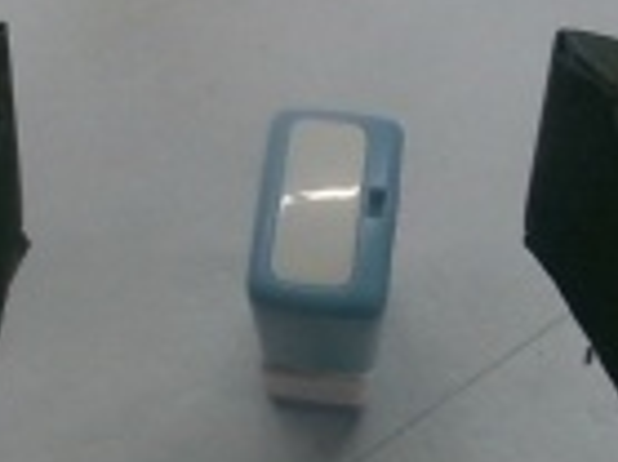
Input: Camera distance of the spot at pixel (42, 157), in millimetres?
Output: The camera is 165 mm from the spot at pixel (42, 157).
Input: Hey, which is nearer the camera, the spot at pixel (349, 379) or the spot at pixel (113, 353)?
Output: the spot at pixel (349, 379)
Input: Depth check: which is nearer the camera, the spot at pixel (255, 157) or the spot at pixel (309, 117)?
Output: Closer: the spot at pixel (309, 117)
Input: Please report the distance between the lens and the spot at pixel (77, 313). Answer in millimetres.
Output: Somewhere near 154 mm.
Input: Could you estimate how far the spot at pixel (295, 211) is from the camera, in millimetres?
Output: I'd say 97 mm.
